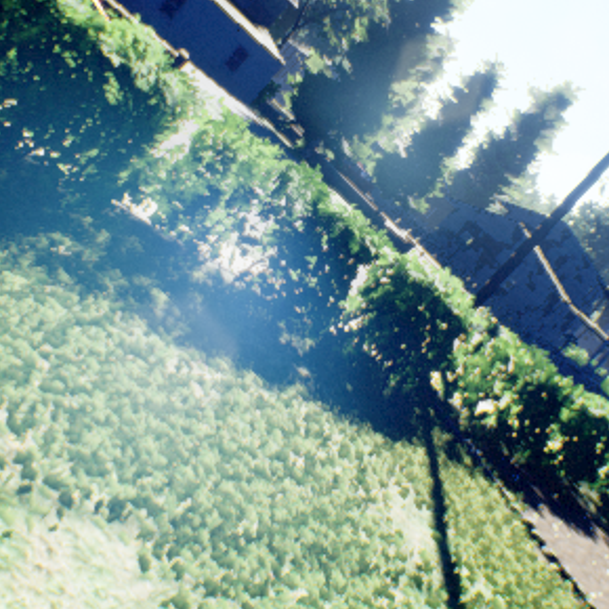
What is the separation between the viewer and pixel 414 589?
6.10 meters

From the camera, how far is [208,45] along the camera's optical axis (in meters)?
37.4

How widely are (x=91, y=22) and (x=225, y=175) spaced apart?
205cm

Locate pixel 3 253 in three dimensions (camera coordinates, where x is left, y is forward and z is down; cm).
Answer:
(231, 524, -43)

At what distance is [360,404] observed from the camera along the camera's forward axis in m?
8.84

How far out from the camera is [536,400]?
40.3 feet

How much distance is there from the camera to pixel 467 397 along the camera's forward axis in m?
11.6

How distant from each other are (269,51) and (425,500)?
1413 inches

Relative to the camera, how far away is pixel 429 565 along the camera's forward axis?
21.3 feet

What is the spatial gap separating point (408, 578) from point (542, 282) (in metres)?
48.8

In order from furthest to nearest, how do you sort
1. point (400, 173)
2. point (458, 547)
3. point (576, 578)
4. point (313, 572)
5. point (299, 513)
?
point (400, 173), point (576, 578), point (458, 547), point (299, 513), point (313, 572)

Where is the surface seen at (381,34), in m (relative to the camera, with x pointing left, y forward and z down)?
(-4.36, 35.99, -15.37)

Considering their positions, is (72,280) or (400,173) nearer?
(72,280)

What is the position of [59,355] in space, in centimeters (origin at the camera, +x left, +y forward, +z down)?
(166, 475, 31)

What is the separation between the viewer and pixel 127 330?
19.1 ft

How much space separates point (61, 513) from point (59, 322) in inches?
71.7

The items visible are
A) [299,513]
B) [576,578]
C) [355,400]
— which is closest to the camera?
[299,513]

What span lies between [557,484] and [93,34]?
12.4m

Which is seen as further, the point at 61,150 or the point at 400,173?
the point at 400,173

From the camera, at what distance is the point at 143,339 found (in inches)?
236

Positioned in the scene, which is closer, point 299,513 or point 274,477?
point 299,513

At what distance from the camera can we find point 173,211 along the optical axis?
23.8 ft

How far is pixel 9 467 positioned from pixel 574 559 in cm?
943
